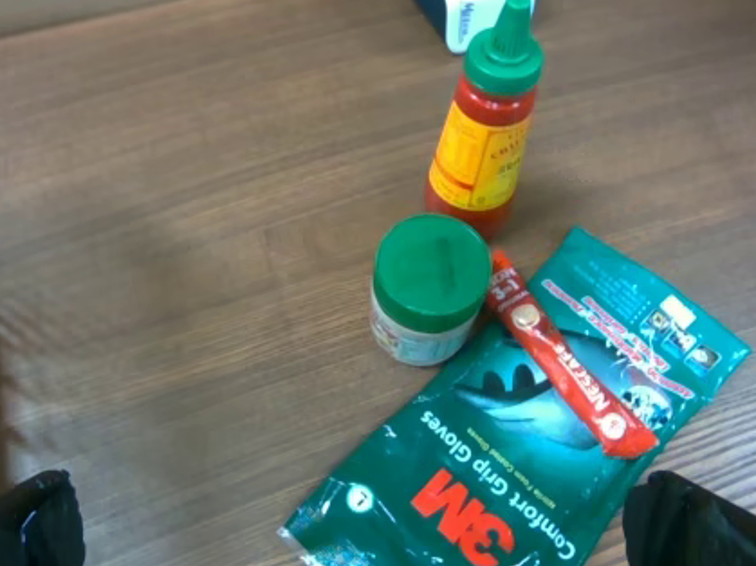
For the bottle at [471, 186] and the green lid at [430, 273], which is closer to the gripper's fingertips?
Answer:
the green lid
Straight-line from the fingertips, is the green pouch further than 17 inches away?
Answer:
nope
